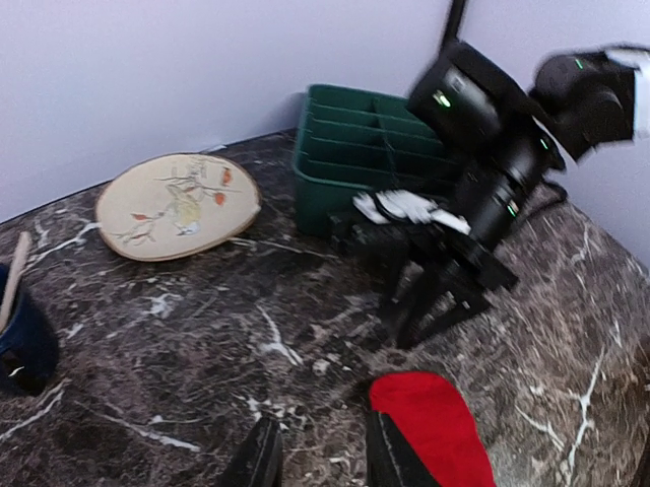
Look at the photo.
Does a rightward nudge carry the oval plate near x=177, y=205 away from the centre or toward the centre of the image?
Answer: Toward the centre
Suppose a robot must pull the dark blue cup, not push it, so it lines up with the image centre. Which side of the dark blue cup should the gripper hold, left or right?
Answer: Right
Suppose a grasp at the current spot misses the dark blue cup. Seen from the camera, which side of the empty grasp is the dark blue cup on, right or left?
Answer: Left
